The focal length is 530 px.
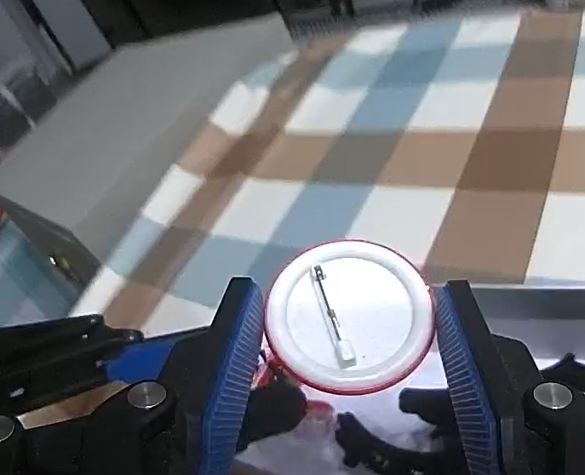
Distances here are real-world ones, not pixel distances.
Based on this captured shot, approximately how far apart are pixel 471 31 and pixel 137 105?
0.387 metres

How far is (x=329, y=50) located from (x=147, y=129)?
217 mm

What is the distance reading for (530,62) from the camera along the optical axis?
0.385 meters

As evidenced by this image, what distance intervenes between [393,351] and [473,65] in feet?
1.225

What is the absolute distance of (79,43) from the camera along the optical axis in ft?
9.366

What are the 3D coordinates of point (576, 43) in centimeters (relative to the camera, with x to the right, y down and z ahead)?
(23.8, -15.8, 37.3)

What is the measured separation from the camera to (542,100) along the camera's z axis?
34.8cm

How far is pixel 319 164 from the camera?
425 millimetres

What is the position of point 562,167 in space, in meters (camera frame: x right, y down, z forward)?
(0.170, -0.041, 0.299)

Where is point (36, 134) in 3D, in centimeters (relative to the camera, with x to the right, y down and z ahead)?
(-40.3, -14.5, 74.0)

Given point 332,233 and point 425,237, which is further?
point 332,233

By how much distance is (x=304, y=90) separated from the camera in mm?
514

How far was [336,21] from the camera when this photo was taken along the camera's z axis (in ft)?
6.016

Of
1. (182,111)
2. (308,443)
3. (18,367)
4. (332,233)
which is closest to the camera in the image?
(18,367)

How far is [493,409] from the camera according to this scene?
3.07 inches

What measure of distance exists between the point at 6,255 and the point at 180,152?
0.519 m

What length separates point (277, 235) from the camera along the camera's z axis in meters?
0.388

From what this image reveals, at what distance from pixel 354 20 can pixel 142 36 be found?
1301 mm

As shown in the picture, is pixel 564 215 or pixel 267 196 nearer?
pixel 564 215

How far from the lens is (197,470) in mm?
74

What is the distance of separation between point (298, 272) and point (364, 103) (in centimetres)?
35.7

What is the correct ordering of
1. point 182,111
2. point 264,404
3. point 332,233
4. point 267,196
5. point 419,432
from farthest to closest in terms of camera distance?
point 182,111 → point 267,196 → point 332,233 → point 419,432 → point 264,404
